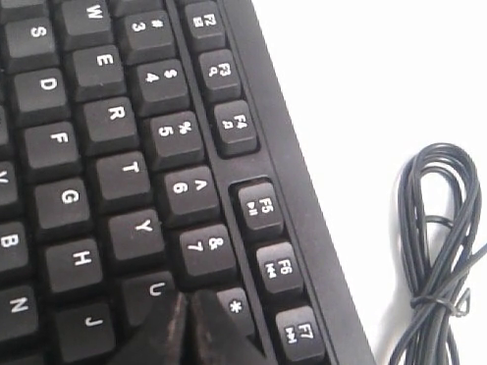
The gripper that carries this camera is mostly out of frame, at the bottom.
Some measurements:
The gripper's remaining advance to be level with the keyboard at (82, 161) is 1.8 in.
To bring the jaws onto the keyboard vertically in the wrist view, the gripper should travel 1.5 in up.
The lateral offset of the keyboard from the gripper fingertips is 1.2 in left.
